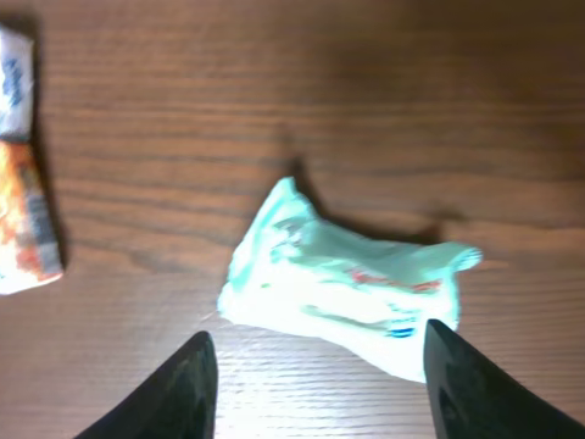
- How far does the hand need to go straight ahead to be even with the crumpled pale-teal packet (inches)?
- 3.2 inches.
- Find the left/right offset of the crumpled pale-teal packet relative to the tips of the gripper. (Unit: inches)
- Right: 0.6 inches.
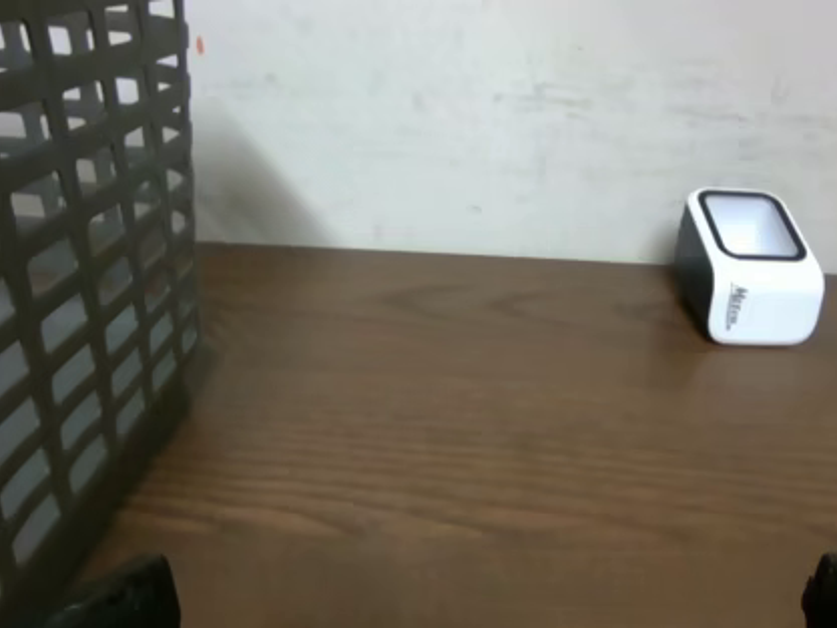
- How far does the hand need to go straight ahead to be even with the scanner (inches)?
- 15.4 inches.
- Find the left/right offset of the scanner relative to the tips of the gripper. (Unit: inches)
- Right: 7.7 inches.
